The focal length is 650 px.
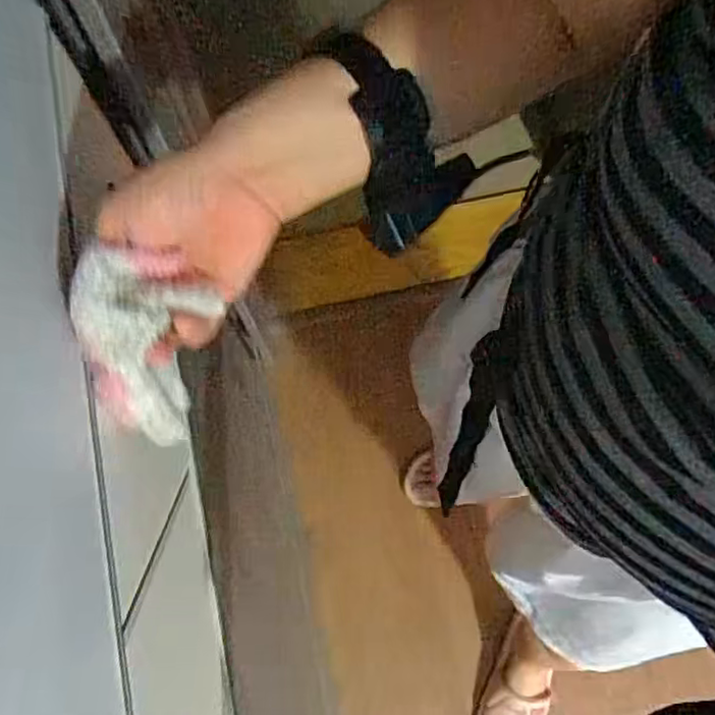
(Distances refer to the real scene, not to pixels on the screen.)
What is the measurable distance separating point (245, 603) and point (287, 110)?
1115mm

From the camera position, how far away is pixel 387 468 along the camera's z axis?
1.317 m

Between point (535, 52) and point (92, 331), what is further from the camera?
point (535, 52)

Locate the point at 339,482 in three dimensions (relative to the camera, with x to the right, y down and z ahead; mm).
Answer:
(-36, 249, 1301)

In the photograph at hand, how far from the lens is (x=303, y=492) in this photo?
4.239 ft

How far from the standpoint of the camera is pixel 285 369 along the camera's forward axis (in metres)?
1.244

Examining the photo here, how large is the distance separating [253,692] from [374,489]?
435 millimetres

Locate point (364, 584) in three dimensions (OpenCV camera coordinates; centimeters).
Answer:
(1.3, 45.5, 130.6)

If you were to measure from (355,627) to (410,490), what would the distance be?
0.294 metres

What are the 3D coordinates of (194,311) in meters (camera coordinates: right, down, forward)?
(-0.085, -0.024, 0.337)

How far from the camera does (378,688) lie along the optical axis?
1265 mm

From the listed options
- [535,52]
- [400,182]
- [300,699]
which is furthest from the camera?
[300,699]

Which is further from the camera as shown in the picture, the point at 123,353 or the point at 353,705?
the point at 353,705

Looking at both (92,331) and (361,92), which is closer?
(92,331)

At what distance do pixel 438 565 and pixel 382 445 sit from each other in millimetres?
271

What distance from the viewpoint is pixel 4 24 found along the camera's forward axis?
384 mm

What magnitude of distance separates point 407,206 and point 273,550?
102.0 cm

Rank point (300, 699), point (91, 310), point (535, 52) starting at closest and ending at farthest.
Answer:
point (91, 310) < point (535, 52) < point (300, 699)

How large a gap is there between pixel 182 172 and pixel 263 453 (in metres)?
0.988

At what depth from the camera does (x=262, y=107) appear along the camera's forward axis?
324mm

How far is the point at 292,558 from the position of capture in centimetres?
128.1

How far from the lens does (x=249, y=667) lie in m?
1.227

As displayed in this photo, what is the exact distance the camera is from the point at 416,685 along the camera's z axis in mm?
1271
